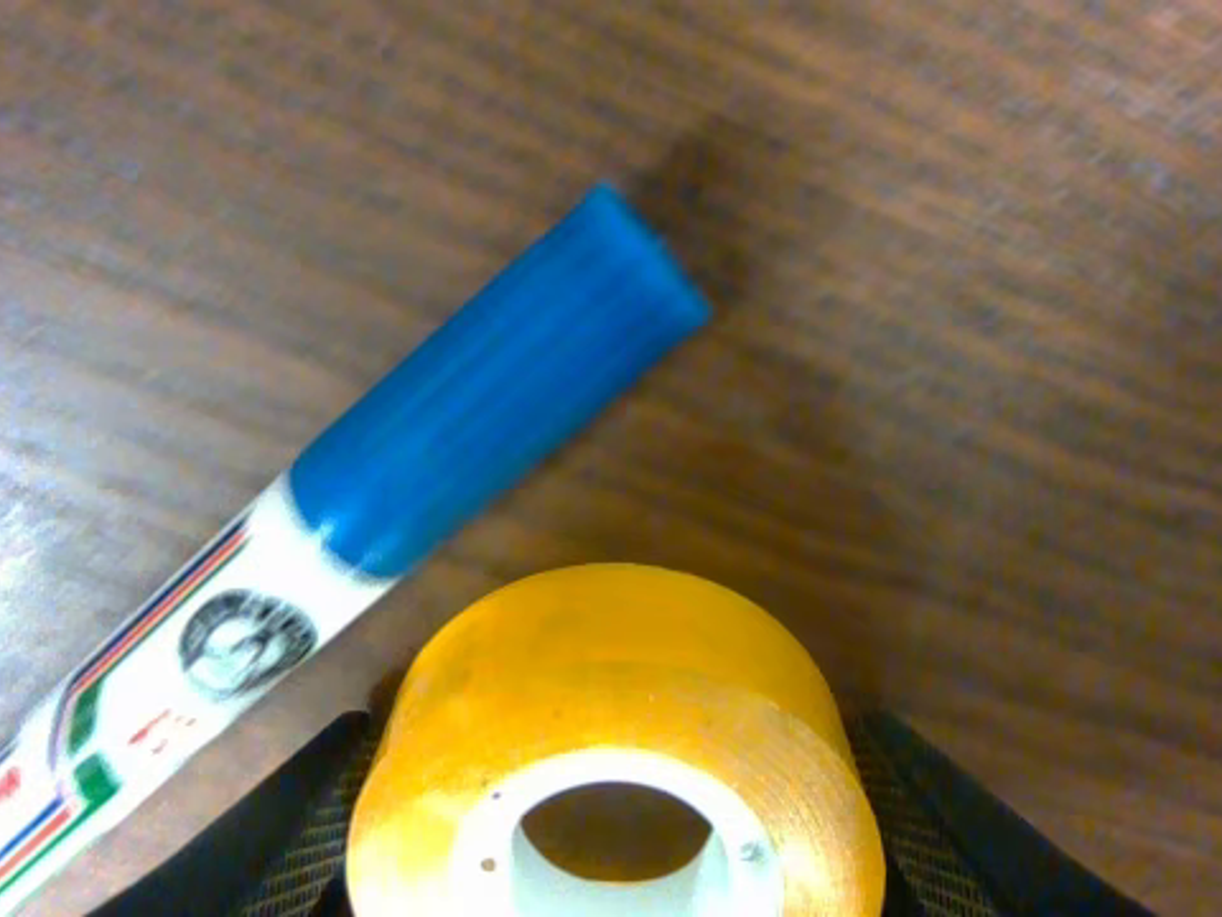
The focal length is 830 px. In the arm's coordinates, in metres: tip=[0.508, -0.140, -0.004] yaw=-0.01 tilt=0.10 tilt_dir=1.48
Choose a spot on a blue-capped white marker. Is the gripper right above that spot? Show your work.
Blue-capped white marker: pixel (589, 306)
Going straight down, the gripper lands at: (620, 737)
Offset right in the image ≈ -0.003 m
Offset up in the image ≈ 0.053 m
Image right, in the arm's axes = (cos(yaw), sin(yaw)) = (cos(-0.01), sin(-0.01)) = (1.000, -0.010)
Image up, in the arm's axes = (-sin(yaw), cos(yaw)) = (0.010, 1.000)
Move = offset right · image right + offset up · image up = -0.003 · (1.000, -0.010) + 0.053 · (0.010, 1.000) = (-0.002, 0.053) m
Goal = tip + move = (0.508, -0.140) + (-0.002, 0.053) = (0.506, -0.087) m
Length of the move = √((-0.002)² + 0.053²) = 0.053 m
Lined up (within 0.02 m)? 0.053 ≥ 0.02, so no
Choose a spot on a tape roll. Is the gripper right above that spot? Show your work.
Tape roll: pixel (612, 686)
Going straight down, the gripper lands at: (620, 737)
Offset right in the image ≈ 0.000 m
Offset up in the image ≈ 0.021 m
Image right, in the arm's axes = (cos(yaw), sin(yaw)) = (cos(-0.01), sin(-0.01)) = (1.000, -0.010)
Image up, in the arm's axes = (-sin(yaw), cos(yaw)) = (0.010, 1.000)
Move = offset right · image right + offset up · image up = 0.000 · (1.000, -0.010) + 0.021 · (0.010, 1.000) = (0.000, 0.021) m
Goal = tip + move = (0.508, -0.140) + (0.000, 0.021) = (0.508, -0.119) m
Length of the move = √(0.000² + 0.021²) = 0.021 m
Lined up (within 0.02 m)? 0.021 ≥ 0.02, so no
